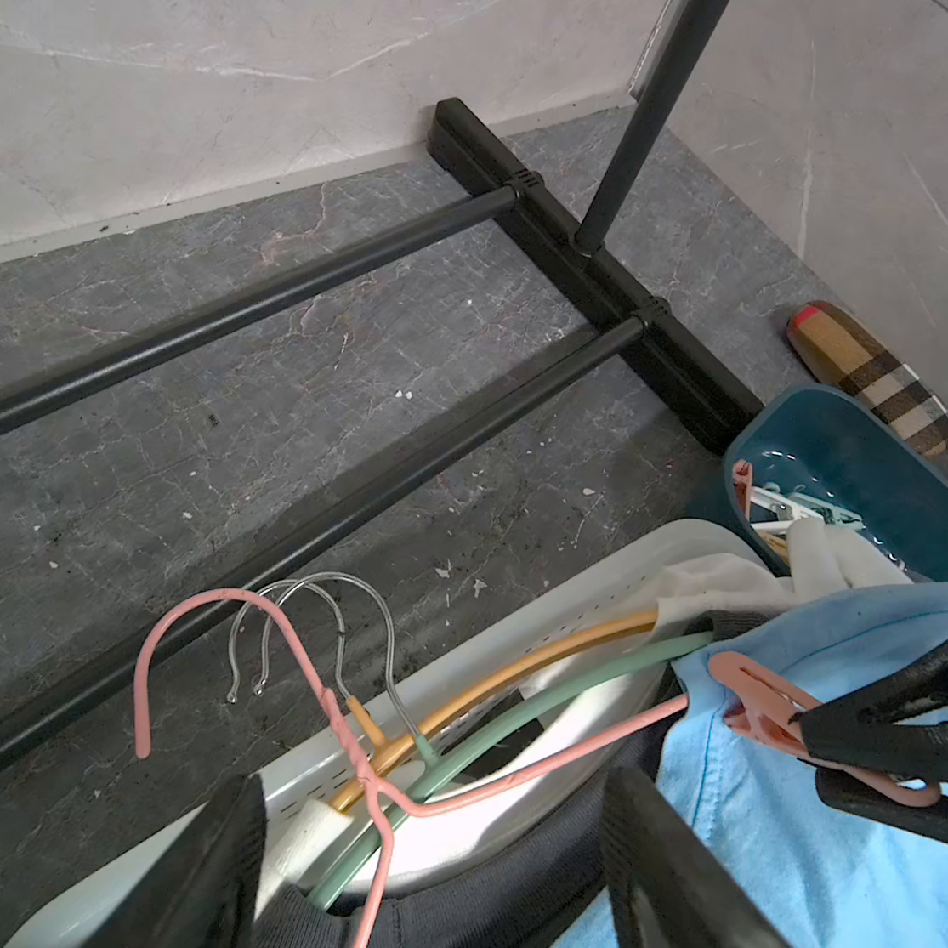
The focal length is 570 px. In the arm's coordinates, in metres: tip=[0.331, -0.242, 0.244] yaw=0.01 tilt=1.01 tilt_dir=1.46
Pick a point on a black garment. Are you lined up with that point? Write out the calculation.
Black garment: at (461, 933)
Spot straight below the gripper: (373, 827)
Gap right in the picture ≈ 0.034 m
Gap up in the picture ≈ -0.028 m
Picture right, in the arm's axes = (cos(yaw), sin(yaw)) = (cos(0.01), sin(0.01)) = (1.000, 0.010)
Picture up, in the arm's axes = (-sin(yaw), cos(yaw)) = (-0.010, 1.000)
Move = gap right × picture right + gap up × picture up = 0.034 × (1.000, 0.010) + (-0.028) × (-0.010, 1.000) = (0.034, -0.028) m
New position = tip + move = (0.331, -0.242) + (0.034, -0.028) = (0.365, -0.270) m
Length of the move = √(0.034² + (-0.028)²) = 0.044 m
Lined up (within 0.02 m)? 0.044 ≥ 0.02, so no
